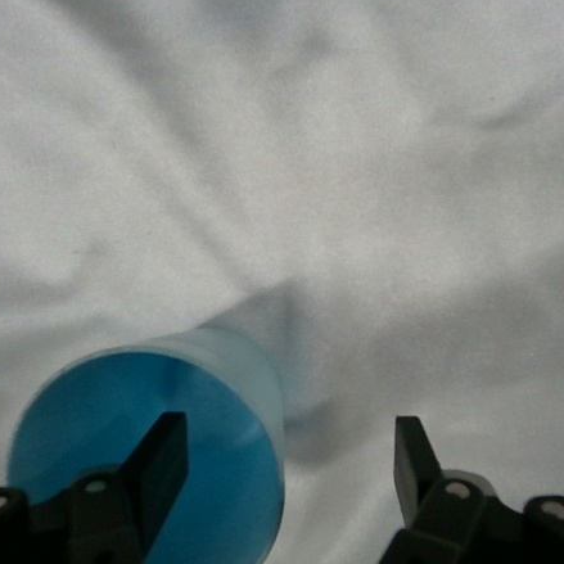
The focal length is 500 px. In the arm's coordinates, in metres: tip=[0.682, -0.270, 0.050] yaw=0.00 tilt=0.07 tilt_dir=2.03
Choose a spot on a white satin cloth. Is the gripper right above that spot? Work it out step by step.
White satin cloth: pixel (436, 168)
Going straight down, the gripper lands at: (290, 449)
Gap right in the image ≈ 0.058 m
Gap up in the image ≈ 0.098 m
Image right, in the arm's axes = (cos(yaw), sin(yaw)) = (cos(0.00), sin(0.00)) = (1.000, 0.000)
Image up, in the arm's axes = (-sin(yaw), cos(yaw)) = (0.000, 1.000)
Move = gap right · image right + gap up · image up = 0.058 · (1.000, 0.000) + 0.098 · (0.000, 1.000) = (0.058, 0.098) m
Goal = tip + move = (0.682, -0.270) + (0.058, 0.098) = (0.740, -0.172) m
Distance to move = √(0.058² + 0.098²) = 0.114 m
Lined up (within 0.02 m)? 0.114 ≥ 0.02, so no
